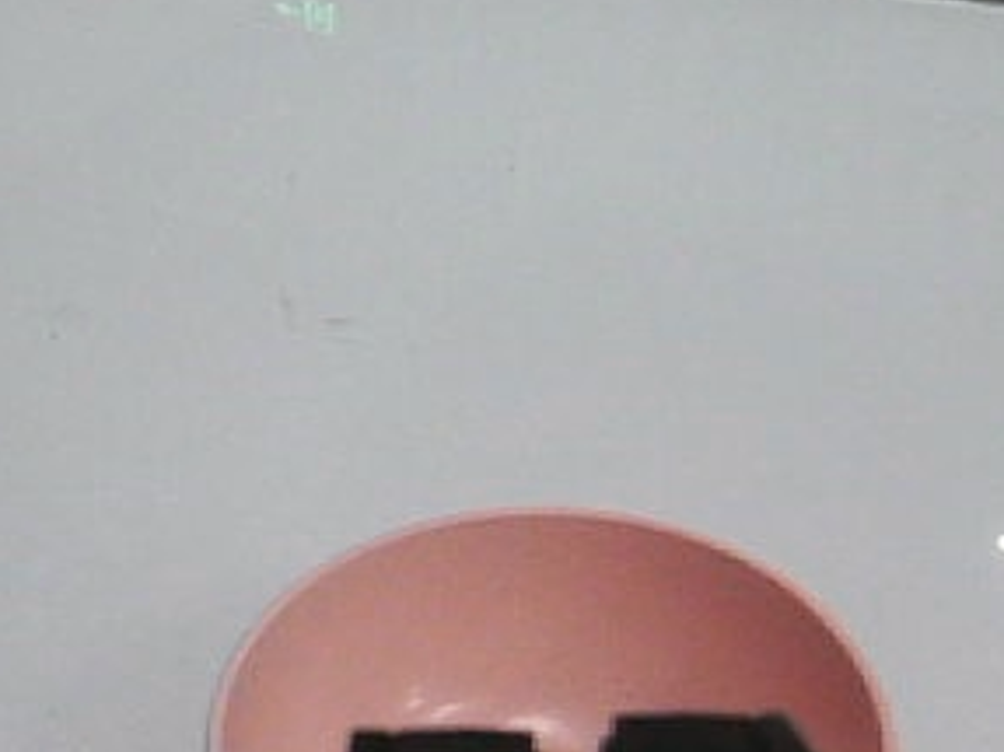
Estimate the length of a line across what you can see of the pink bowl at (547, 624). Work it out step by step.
True span ≈ 13.6 cm
Edge pixels: (216, 723), (852, 648)
Span in pixels = √((852 - 216)² + (723 - 648)²) = 640 px
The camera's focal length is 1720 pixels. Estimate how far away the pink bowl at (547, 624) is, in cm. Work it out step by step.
Distance = focal length · true span / span in pixels = 1720 · 13.6 / 640 = 36.5 cm
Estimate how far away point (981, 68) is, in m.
0.789
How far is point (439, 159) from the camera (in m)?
0.692
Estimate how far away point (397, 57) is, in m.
0.778
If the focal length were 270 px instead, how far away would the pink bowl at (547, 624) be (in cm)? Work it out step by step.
Distance = focal length · true span / span in pixels = 270 · 13.6 / 640 = 5.7 cm
